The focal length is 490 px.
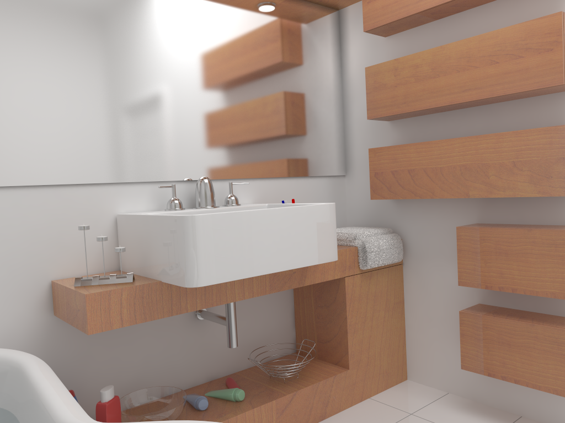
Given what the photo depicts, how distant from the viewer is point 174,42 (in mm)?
2000

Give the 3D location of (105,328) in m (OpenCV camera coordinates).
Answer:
(-0.53, 0.35, 1.47)

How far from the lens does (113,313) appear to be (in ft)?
4.88

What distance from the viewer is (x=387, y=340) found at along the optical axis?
234 cm

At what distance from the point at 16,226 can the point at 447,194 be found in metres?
1.62

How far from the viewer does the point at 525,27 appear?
1742 mm

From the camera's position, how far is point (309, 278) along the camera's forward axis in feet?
6.60

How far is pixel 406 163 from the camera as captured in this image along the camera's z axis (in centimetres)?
217

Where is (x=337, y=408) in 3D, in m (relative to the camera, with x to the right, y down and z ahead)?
(0.24, 0.86, 2.12)

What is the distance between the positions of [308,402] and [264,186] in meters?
0.97

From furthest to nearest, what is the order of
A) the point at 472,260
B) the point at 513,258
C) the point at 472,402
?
the point at 472,402 → the point at 472,260 → the point at 513,258

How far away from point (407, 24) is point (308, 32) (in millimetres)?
509

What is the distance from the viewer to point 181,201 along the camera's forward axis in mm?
2033

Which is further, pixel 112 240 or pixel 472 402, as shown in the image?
pixel 472 402

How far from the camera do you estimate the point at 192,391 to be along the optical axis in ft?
6.62

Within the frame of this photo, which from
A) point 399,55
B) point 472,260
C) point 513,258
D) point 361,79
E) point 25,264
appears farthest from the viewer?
point 361,79

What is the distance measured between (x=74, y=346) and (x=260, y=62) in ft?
4.75

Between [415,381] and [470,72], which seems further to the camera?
[415,381]

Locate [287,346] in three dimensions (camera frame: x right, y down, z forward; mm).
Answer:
(23, 664, 2408)

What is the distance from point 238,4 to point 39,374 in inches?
67.6

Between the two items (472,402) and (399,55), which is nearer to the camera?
(472,402)

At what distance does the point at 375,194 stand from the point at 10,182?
1509mm

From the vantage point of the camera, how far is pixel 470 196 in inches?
76.6
